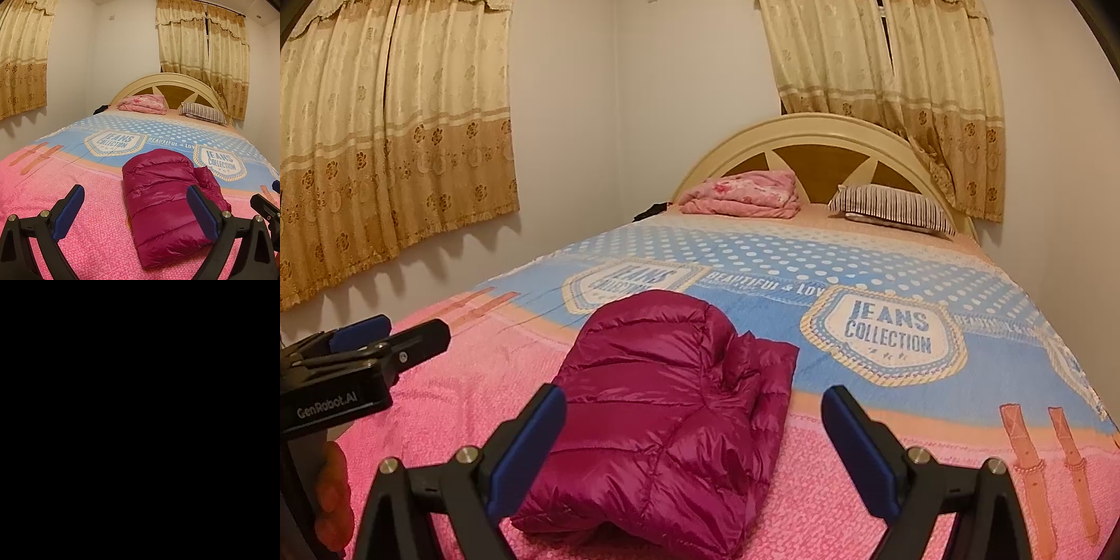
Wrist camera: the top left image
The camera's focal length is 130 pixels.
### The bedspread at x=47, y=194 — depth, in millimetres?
It's about 295 millimetres away.

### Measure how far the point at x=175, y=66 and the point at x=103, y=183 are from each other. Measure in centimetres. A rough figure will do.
I get 185 centimetres.

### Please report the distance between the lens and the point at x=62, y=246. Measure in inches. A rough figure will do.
It's about 7 inches away.

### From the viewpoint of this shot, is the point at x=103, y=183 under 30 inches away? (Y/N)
Y.

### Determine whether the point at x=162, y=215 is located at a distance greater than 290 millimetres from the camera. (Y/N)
N.

